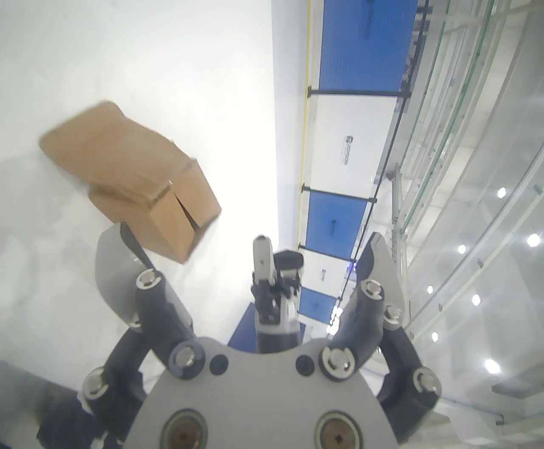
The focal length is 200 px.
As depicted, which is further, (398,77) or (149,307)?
(398,77)

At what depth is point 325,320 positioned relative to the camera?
5.193m

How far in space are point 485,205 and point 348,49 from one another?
161.53 inches

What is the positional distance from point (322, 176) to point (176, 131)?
318.5cm

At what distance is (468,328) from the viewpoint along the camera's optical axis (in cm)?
392.2

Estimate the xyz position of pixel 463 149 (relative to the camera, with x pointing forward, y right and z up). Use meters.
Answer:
(3.996, 4.183, 1.561)

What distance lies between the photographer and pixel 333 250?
391.0cm

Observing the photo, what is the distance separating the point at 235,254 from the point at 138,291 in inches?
16.77

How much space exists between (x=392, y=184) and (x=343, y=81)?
4.018 metres

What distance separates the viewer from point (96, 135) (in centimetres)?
16.6

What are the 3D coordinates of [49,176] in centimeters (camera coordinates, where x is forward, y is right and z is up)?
(15.7, -17.8, 4.0)

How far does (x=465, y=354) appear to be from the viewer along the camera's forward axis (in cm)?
382.0

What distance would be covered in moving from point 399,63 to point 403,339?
2.999 m

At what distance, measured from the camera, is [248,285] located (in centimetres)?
63.2

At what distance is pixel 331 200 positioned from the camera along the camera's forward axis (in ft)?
10.946

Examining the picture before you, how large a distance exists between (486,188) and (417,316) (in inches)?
129.99

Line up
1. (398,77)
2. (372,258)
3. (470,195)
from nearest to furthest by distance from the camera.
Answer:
(372,258), (398,77), (470,195)

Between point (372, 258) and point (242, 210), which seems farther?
point (242, 210)

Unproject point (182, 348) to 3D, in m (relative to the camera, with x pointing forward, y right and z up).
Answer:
(0.059, -0.024, -0.037)

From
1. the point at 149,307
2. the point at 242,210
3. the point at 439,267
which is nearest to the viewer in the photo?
the point at 149,307

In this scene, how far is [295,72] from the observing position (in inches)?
84.98

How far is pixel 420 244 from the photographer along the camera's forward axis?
5691mm
